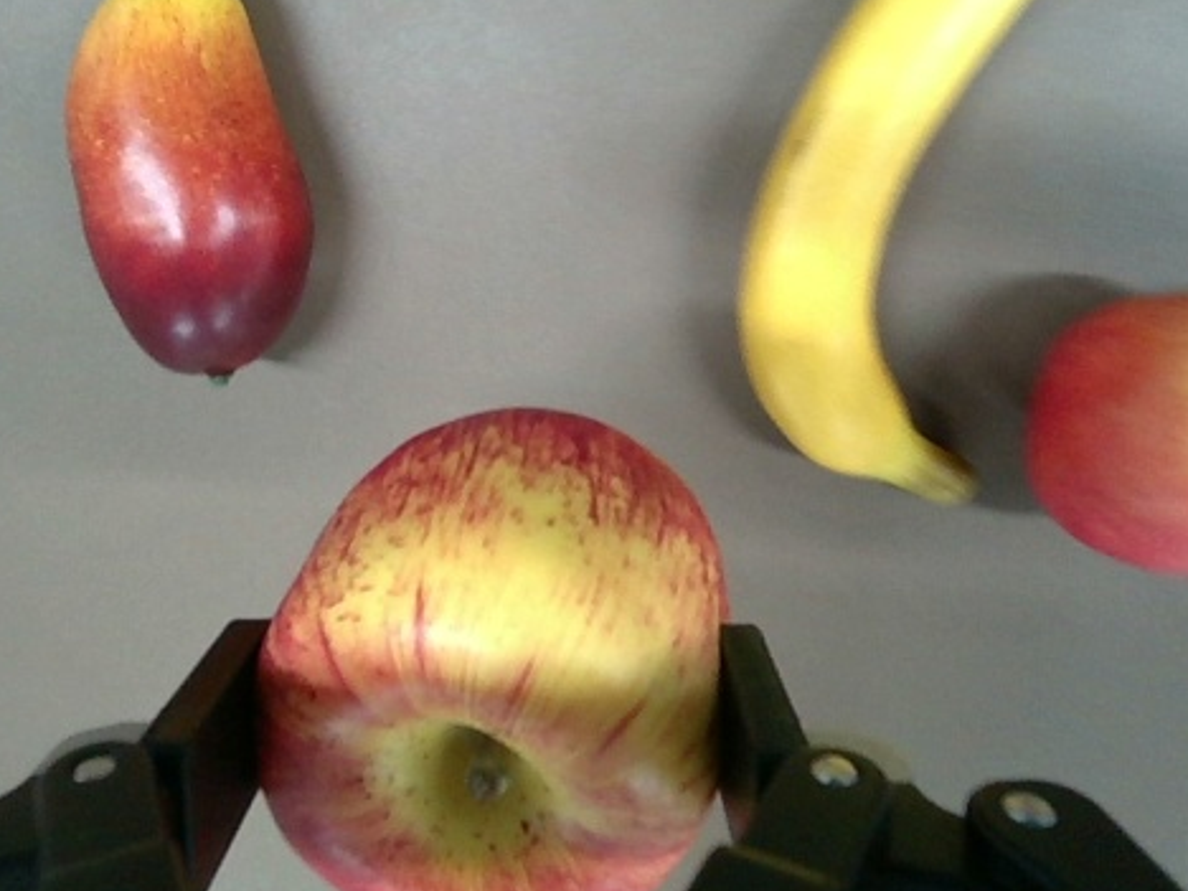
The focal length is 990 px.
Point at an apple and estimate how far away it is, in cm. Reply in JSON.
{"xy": [491, 656], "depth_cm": 12.4}
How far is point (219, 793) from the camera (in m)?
0.130
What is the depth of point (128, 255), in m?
0.281
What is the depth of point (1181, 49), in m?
0.288
